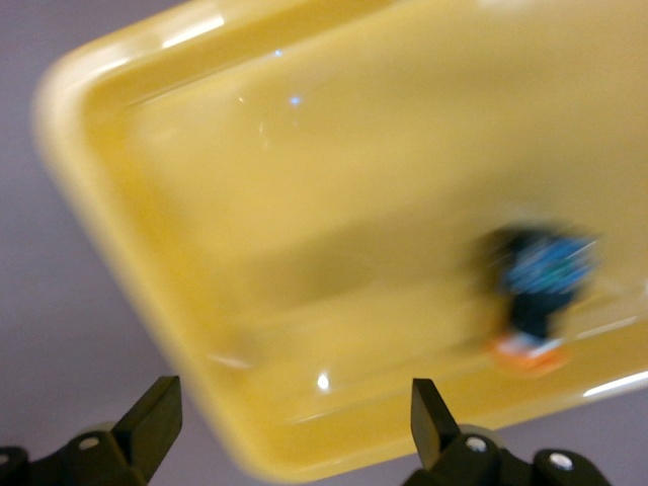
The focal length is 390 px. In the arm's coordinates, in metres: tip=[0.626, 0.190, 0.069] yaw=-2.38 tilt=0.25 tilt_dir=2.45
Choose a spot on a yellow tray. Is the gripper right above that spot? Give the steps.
Yellow tray: pixel (289, 171)
Where the gripper would land: (303, 300)
Offset right in the picture ≈ -0.005 m
Offset up in the picture ≈ 0.077 m
Picture right, in the arm's axes = (cos(yaw), sin(yaw)) = (cos(-2.38), sin(-2.38)) = (-0.724, -0.690)
Picture up, in the arm's axes = (-sin(yaw), cos(yaw)) = (0.690, -0.724)
Move = offset right · picture right + offset up · picture up = -0.005 · (-0.724, -0.690) + 0.077 · (0.690, -0.724) = (0.057, -0.052) m
New position = tip + move = (0.626, 0.190) + (0.057, -0.052) = (0.683, 0.138) m
Distance to move = √(0.057² + (-0.052)²) = 0.077 m
Lined up (within 0.02 m)? 0.077 ≥ 0.02, so no
